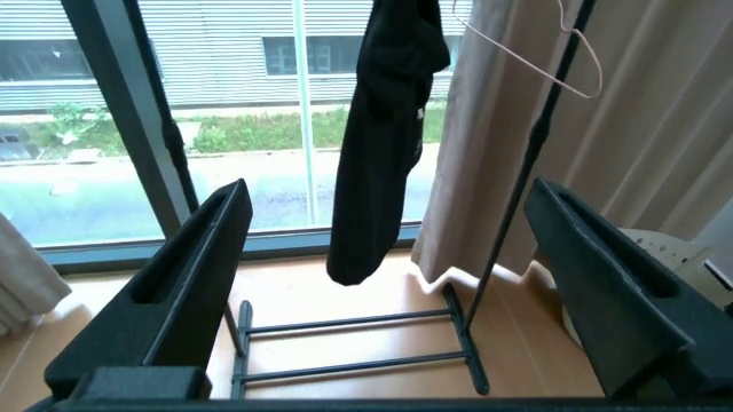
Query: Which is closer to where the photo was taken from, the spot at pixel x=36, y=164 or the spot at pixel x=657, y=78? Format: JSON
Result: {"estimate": "spot at pixel x=657, y=78"}
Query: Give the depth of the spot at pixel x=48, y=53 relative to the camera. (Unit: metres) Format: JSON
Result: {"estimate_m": 1.04}
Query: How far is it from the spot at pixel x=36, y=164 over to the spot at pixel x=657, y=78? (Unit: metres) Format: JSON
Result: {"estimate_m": 1.95}
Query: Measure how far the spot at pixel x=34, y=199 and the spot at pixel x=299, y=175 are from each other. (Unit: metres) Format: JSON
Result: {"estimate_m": 0.95}
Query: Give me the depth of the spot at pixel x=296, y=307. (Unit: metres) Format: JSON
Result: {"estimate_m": 1.38}
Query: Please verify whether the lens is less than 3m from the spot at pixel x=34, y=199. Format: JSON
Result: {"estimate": true}
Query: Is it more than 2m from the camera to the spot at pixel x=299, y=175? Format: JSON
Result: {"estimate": false}
